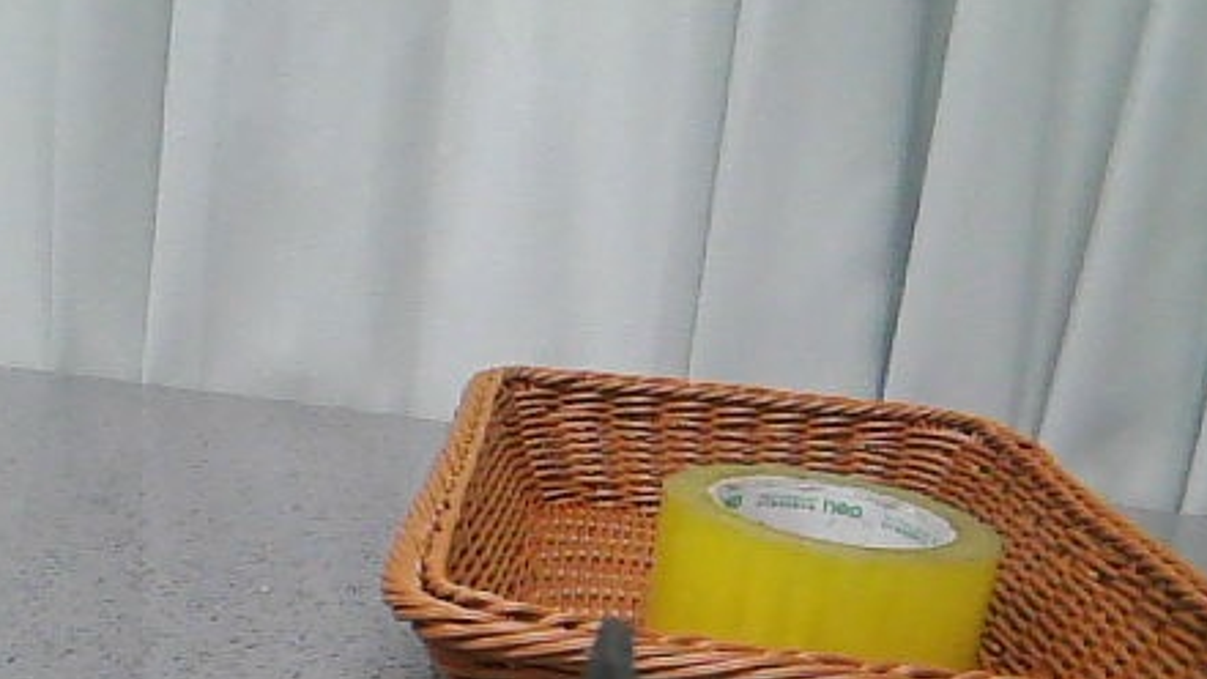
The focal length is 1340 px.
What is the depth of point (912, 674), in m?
0.305
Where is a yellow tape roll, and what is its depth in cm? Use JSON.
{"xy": [773, 557], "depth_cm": 39.9}
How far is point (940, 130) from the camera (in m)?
0.734
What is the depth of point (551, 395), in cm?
61.1
